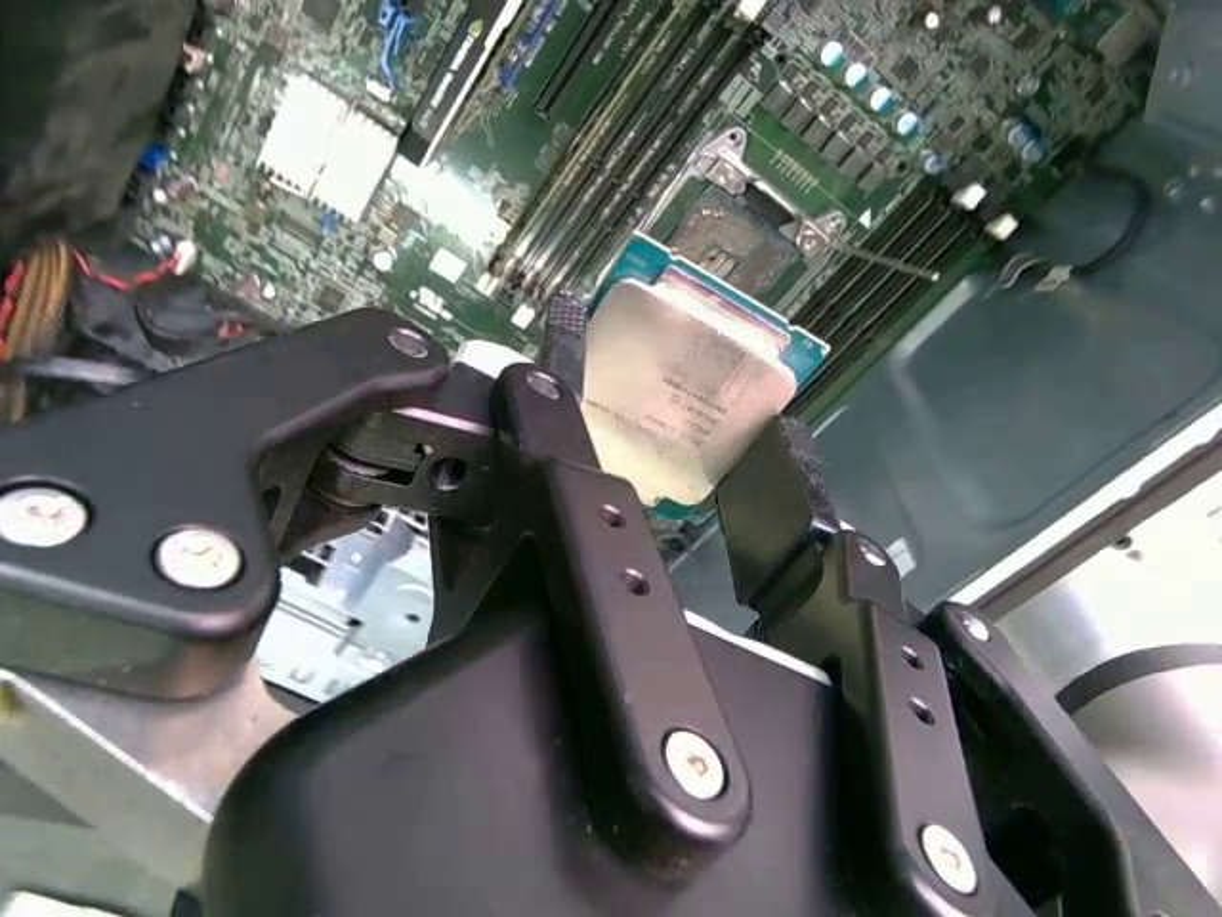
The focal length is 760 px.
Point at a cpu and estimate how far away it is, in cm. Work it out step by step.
Position in the image: (686, 383)
Endpoints: (587, 332), (755, 433)
Size in the image = √((755 − 587)² + (433 − 332)²) = 196 px
Physical size ≈ 3.9 cm
Depth = focal length × physical size ÷ size in the image = 760 × 3.9 ÷ 196 = 15.1 cm
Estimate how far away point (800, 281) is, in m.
0.332
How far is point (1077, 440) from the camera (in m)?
0.239
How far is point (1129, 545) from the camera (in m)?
0.398
